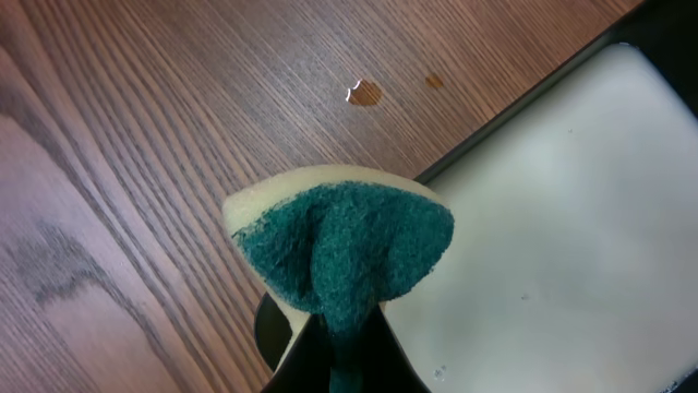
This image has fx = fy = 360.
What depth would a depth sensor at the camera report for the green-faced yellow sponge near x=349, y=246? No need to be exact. 80 mm
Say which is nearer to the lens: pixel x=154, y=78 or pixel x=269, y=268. Pixel x=269, y=268
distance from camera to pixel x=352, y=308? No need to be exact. 80 mm
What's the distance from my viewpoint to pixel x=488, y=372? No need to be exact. 198 mm
